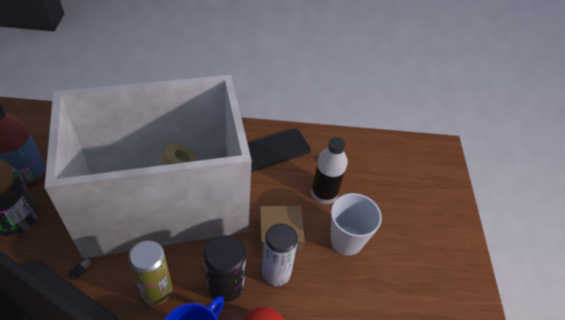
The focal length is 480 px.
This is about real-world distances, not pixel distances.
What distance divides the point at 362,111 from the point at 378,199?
1389 millimetres

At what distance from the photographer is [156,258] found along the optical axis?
720 mm

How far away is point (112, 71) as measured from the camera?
7.740 feet

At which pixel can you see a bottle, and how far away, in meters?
[330,172], 0.884 meters

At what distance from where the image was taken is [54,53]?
240.4 cm

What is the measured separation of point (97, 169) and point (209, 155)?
0.225 meters

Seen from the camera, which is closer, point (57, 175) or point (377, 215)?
point (57, 175)

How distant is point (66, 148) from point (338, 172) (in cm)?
47.2

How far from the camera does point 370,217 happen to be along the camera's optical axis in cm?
87.9

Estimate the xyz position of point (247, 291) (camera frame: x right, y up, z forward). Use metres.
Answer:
(-0.061, -0.231, 0.838)

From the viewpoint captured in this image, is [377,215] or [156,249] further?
[377,215]

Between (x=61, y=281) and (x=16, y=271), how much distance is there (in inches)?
18.19

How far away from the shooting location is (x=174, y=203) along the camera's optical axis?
30.83 inches

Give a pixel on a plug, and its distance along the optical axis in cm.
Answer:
(79,269), 82.6 cm

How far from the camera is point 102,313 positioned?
0.786 metres

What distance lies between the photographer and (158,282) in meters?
0.750

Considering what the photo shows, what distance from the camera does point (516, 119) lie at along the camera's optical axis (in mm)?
2371

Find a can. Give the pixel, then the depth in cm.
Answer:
(278,254), 75.0 cm

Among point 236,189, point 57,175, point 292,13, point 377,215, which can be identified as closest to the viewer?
point 57,175

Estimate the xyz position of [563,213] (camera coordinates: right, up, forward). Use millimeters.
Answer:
(1196, -225, 2031)
